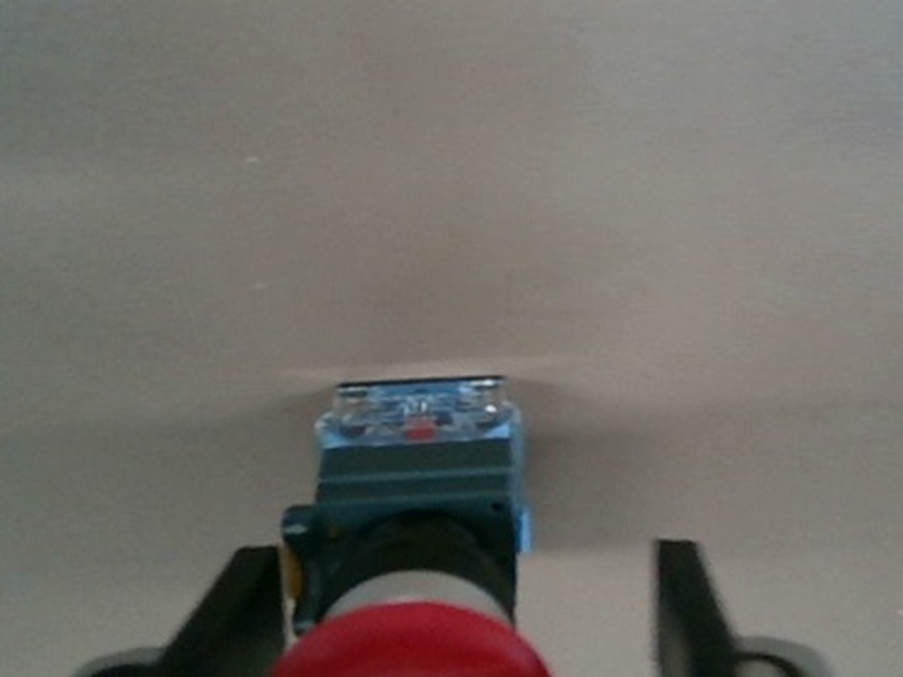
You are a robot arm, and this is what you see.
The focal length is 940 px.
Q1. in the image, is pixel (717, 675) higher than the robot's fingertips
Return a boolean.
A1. false

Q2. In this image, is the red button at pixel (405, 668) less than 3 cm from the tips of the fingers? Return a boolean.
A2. false

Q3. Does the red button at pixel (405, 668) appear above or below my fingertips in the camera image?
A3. below

